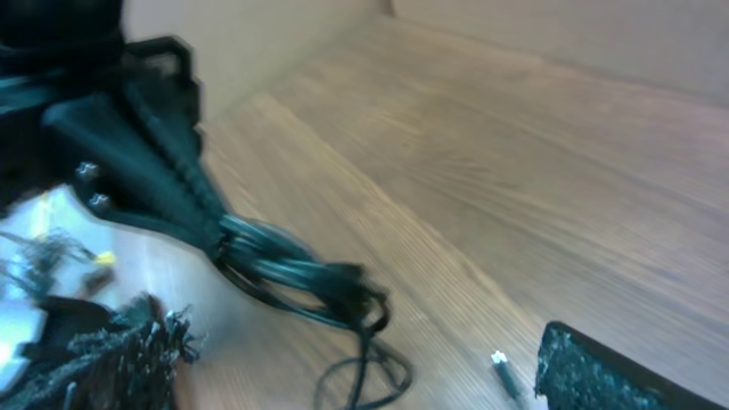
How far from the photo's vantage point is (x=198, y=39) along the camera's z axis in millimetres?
814

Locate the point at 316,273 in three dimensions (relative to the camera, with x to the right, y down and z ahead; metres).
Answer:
(-0.017, 0.026, 0.139)

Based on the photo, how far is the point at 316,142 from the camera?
2.260 ft

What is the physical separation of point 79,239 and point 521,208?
826 mm

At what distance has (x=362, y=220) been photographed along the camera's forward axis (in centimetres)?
52.6

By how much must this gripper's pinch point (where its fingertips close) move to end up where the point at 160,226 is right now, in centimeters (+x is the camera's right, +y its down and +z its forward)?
(-9.0, -2.5, 7.0)

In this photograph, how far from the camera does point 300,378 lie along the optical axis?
0.403 meters

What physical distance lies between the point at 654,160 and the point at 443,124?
0.283 metres

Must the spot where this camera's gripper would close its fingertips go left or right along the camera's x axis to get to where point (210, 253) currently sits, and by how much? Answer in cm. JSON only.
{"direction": "left", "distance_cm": 6.3}

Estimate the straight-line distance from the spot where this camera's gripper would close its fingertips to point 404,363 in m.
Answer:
0.315

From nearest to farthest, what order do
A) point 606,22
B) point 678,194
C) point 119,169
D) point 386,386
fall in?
point 119,169, point 386,386, point 678,194, point 606,22

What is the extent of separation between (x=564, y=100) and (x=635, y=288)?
0.309 m

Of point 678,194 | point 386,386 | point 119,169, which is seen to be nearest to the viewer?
point 119,169

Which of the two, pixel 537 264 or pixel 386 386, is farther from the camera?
pixel 537 264

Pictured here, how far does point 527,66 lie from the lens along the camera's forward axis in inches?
24.75

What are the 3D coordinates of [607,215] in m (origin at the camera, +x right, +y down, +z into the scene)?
(0.274, 0.014, 0.409)

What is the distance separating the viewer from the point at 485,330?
14.69 inches

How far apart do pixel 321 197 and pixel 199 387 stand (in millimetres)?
302

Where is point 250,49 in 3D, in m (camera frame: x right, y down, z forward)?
(-0.268, -0.369, 0.883)

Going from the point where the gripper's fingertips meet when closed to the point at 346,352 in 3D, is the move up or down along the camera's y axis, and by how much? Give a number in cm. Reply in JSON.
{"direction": "down", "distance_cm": 12.9}

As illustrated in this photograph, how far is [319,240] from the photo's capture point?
1.726ft

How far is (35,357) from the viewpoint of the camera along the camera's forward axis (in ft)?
1.026

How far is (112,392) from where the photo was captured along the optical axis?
0.071 metres

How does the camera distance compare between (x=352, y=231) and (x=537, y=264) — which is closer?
(x=537, y=264)

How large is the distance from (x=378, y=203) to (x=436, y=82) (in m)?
0.296

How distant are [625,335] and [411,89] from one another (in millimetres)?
521

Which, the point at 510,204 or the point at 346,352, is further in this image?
the point at 510,204
